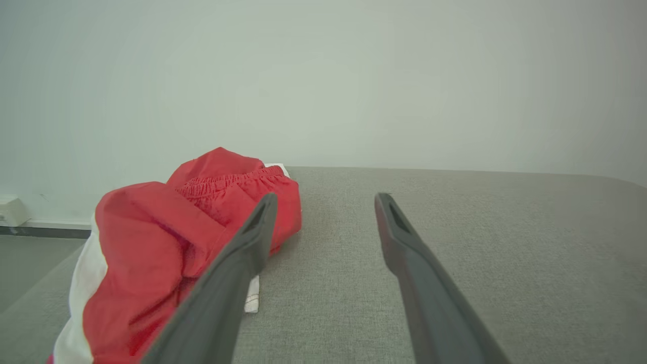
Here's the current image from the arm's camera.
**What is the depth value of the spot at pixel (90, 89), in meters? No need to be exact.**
That's 0.55 m.

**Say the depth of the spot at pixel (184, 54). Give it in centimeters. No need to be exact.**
Roughly 53 cm.

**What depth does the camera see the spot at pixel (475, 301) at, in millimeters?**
The depth is 227 mm.

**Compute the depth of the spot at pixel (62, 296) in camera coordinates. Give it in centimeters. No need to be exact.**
Roughly 23 cm from the viewpoint.

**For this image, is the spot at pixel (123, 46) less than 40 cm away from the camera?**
No

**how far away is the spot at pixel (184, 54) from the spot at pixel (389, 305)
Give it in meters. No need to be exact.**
They're about 0.64 m apart.

